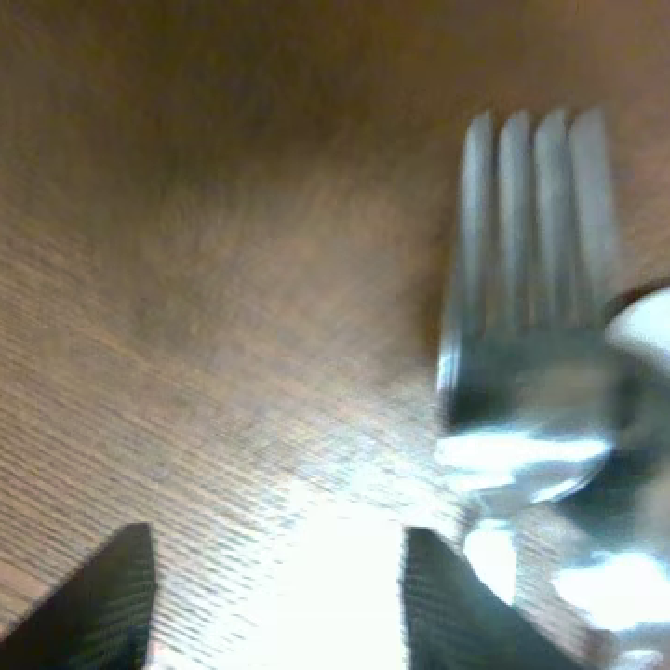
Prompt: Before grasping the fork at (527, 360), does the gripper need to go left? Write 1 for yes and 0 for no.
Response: 0

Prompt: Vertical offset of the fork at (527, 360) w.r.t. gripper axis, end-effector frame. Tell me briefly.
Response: Around 2.2cm up, I think.

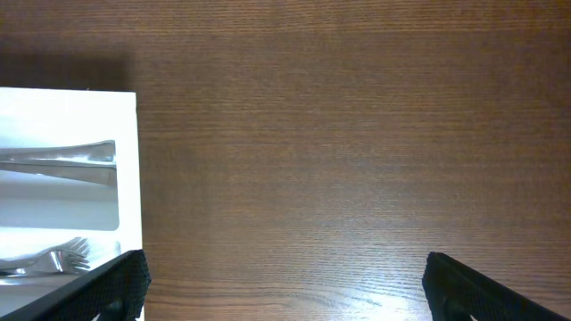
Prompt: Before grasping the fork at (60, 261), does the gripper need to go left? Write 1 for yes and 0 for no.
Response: 1

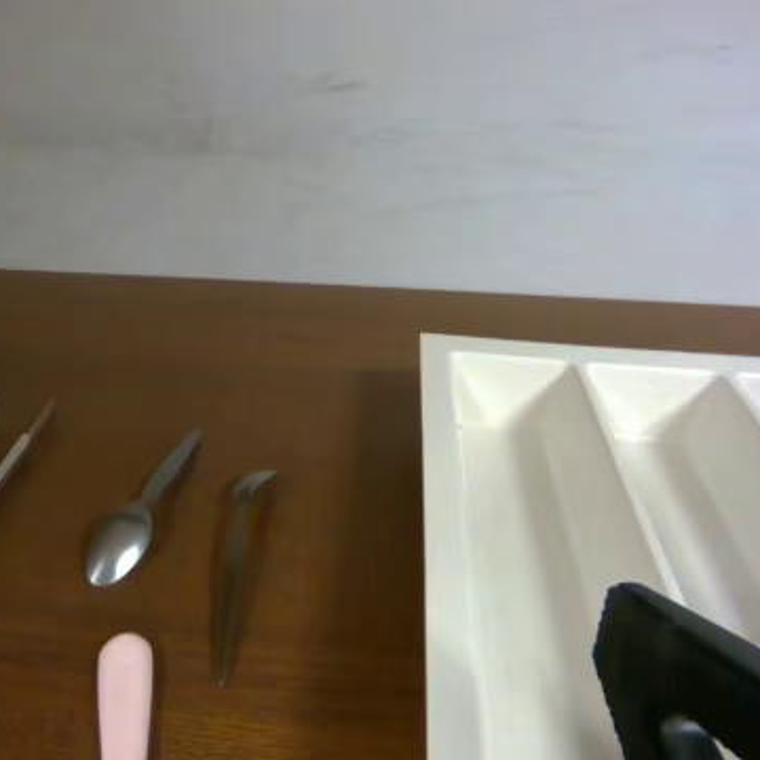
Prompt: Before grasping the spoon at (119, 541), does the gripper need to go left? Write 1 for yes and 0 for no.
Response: 1

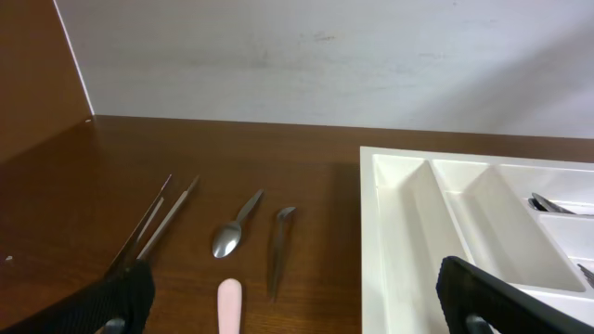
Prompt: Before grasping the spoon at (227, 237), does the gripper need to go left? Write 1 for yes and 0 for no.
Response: 1

